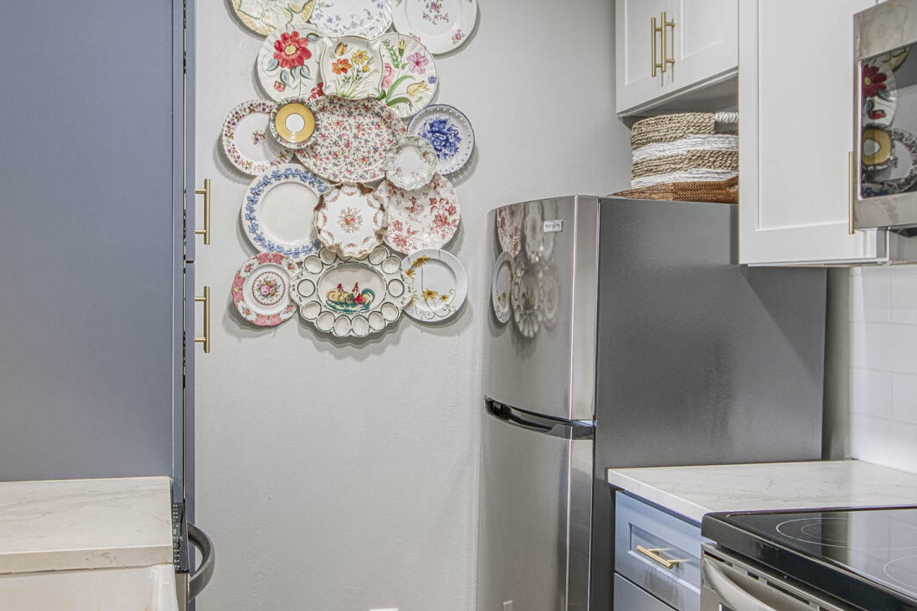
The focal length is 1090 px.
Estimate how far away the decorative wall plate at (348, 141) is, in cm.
300.3
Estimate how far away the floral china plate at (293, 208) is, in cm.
304.1
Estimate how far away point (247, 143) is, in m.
3.04
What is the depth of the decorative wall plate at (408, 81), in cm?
313.2
